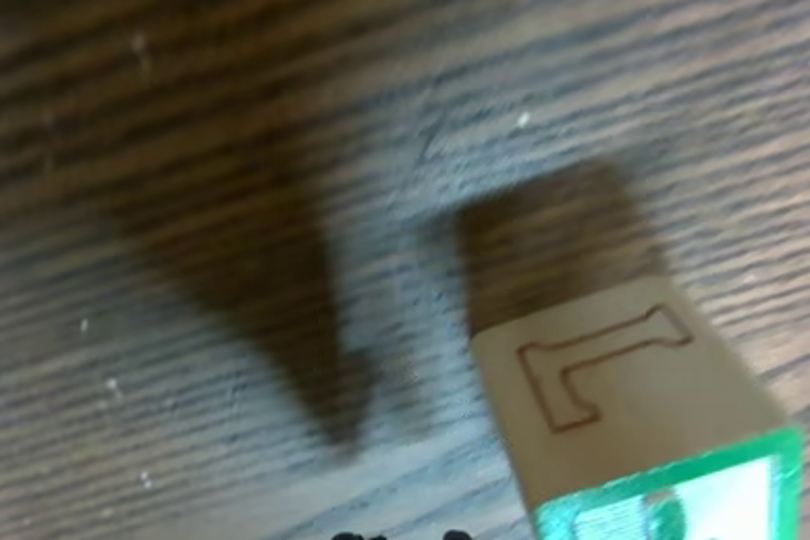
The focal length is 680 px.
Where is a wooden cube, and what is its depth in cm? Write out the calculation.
Pixel: (655, 441)
Opposite edges: (521, 492), (774, 405)
Size in the image = √((774 − 521)² + (492 − 405)²) = 268 px
Real size ≈ 2.8 cm
Distance = focal length × real size / size in the image = 680 × 2.8 / 268 = 7.1 cm
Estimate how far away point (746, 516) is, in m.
0.075
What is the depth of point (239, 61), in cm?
7.0
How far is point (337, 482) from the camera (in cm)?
11.0
